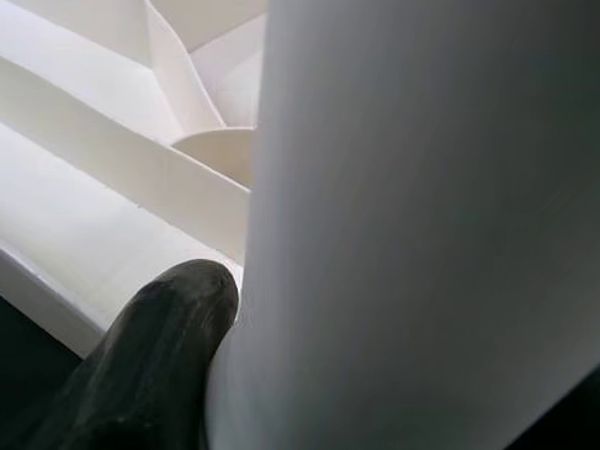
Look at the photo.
**Question:** What's the camera depth reading for the spot at pixel column 80, row 180, in centimeters? Number only.
**Answer:** 18.3

**Question:** The spot at pixel column 134, row 215 or the spot at pixel column 526, row 259: which one is farther away from the camera?
**Answer:** spot at pixel column 134, row 215

**Question:** Guess how far the spot at pixel column 147, row 324 is from the lens. Give it in centimeters. Number only.
**Answer:** 6.4

**Question:** The spot at pixel column 30, row 164 is how far from the camera, in centimeters? Number only.
**Answer:** 18.5

**Question:** What depth does the camera see the spot at pixel column 180, row 282 at, in centimeters? Number only.
**Answer:** 7.3

